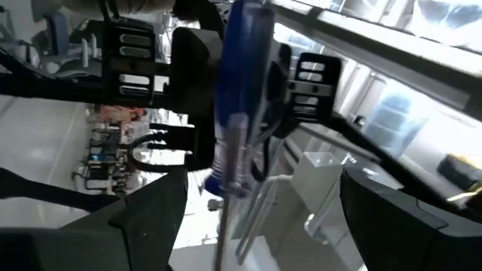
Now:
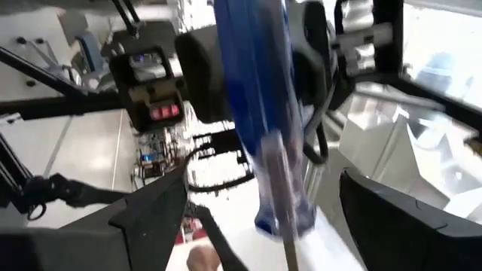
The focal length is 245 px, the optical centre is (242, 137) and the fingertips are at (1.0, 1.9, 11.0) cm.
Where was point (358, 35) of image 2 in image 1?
[309, 82]
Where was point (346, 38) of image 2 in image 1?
[300, 81]
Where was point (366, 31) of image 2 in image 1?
[314, 82]
